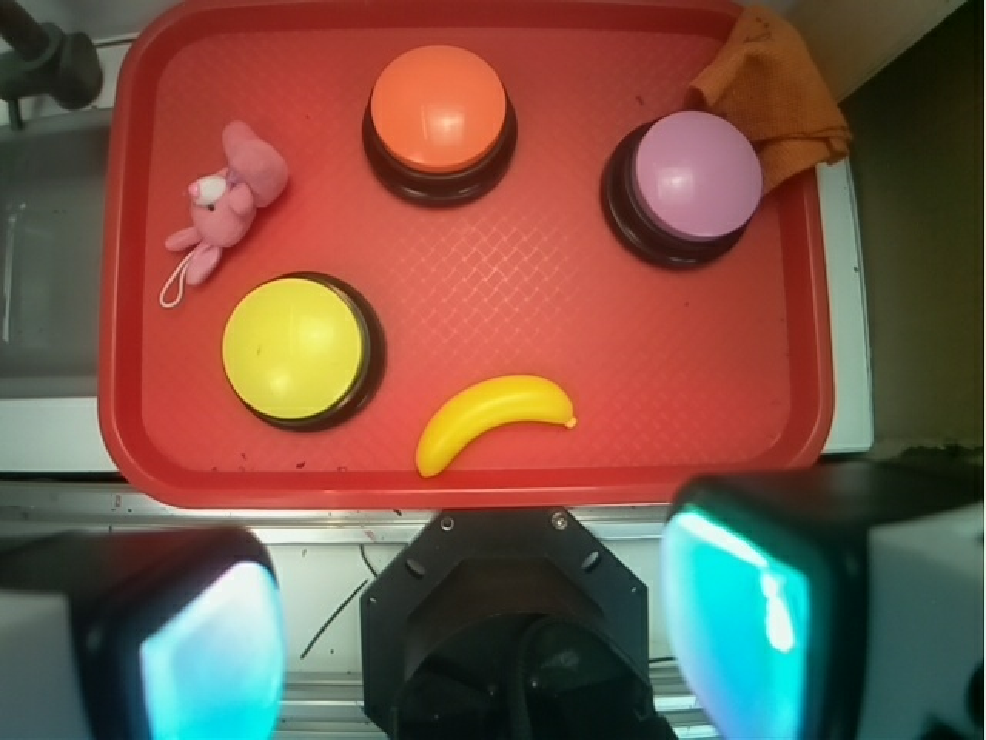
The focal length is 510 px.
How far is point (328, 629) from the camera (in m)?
0.282
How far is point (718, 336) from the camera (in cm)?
29.6
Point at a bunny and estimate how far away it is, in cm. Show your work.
Location: (227, 196)
Edges: (163, 306), (264, 142)
Size in pixels = √((264 − 163)² + (306 − 142)²) = 193 px
Actual size ≈ 11.1 cm
Depth = focal length × actual size / size in pixels = 510 × 11.1 / 193 = 29.3 cm
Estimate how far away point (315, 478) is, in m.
0.283
